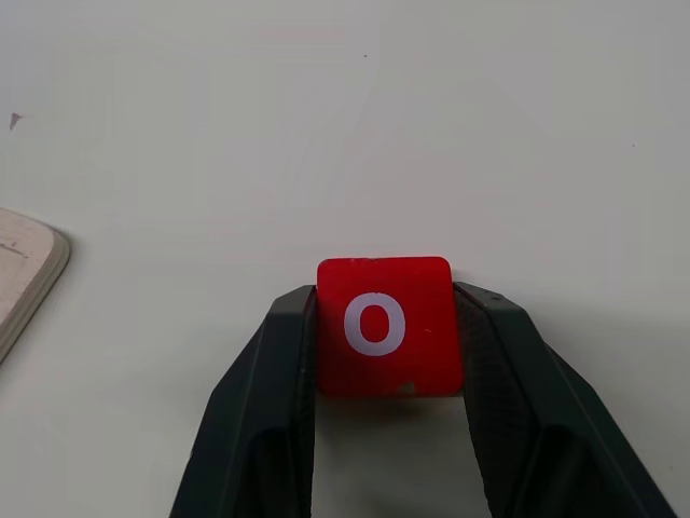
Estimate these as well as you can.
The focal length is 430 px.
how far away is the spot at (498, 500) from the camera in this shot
about 6.9 centimeters

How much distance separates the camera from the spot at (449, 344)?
about 8.8 centimeters

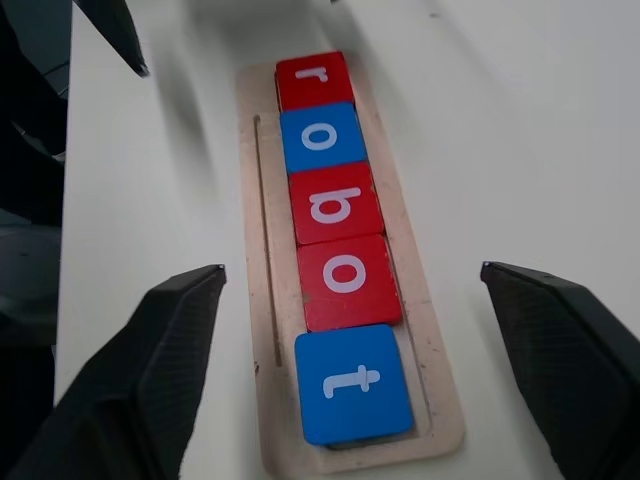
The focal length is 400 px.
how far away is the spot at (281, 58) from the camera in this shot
about 18.7 centimeters

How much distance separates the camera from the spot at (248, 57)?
about 18.9 centimeters

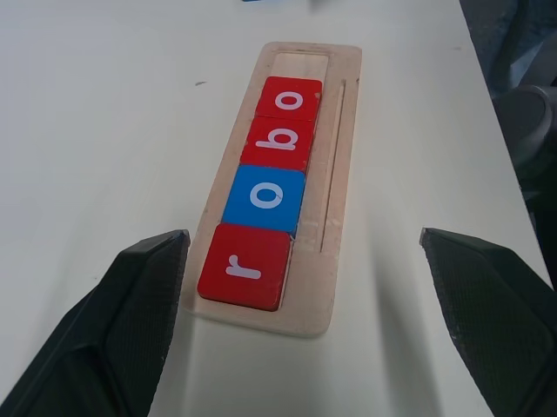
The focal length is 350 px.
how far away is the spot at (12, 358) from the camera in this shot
about 12.7 centimeters

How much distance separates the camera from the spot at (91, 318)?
about 6.2 centimeters

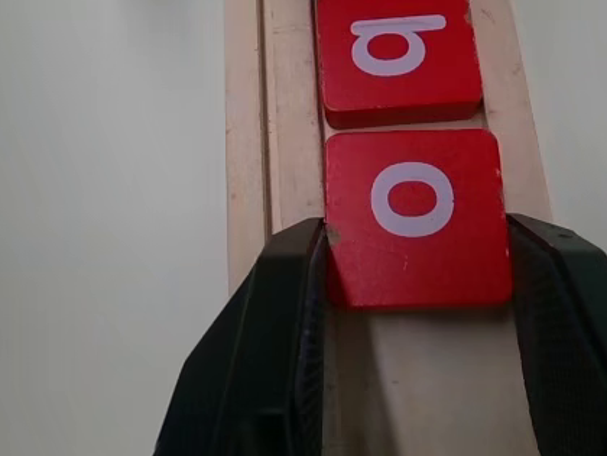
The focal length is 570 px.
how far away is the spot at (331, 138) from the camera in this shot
about 10.1 centimeters

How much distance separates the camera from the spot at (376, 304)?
about 9.2 centimeters

